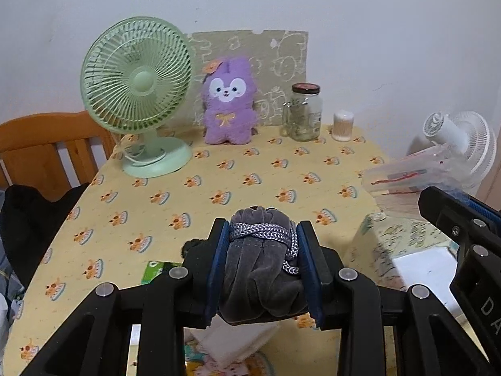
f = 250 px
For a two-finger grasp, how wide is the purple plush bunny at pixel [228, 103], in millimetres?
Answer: 125 millimetres.
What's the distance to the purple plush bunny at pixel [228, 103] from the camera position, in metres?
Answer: 0.581 metres.
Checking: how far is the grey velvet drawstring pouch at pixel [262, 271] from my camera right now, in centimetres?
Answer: 9.7 centimetres.
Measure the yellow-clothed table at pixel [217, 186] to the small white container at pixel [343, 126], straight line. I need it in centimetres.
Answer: 36.4 centimetres.
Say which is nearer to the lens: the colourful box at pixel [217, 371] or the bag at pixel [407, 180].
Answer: The bag.
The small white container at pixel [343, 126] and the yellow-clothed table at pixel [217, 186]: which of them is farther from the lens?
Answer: The small white container.
